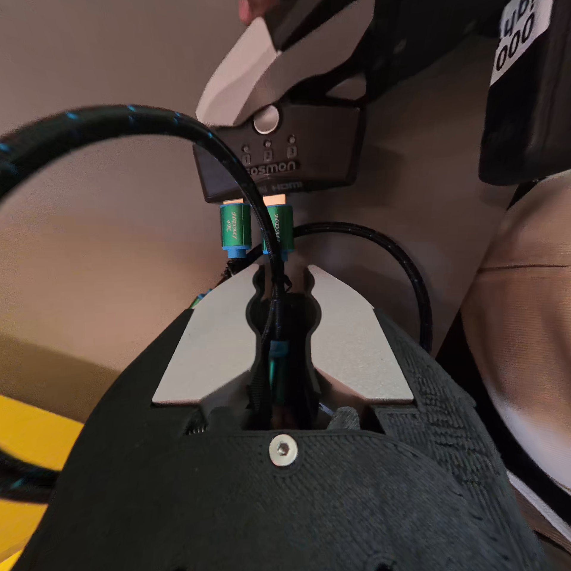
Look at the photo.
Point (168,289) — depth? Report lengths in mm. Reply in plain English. Point (168,289) appears at a camera distance of 178 millimetres.
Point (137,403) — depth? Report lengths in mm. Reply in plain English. Point (137,403) appears at a camera distance of 62 millimetres.
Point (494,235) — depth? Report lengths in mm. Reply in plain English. Point (494,235) appears at a camera distance of 180 millimetres.
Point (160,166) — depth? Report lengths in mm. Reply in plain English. Point (160,166) appears at a camera distance of 185 millimetres.
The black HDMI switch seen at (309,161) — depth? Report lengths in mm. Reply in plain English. The black HDMI switch seen at (309,161) appears at a camera distance of 124 millimetres.
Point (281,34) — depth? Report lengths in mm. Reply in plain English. Point (281,34) appears at a camera distance of 93 millimetres.
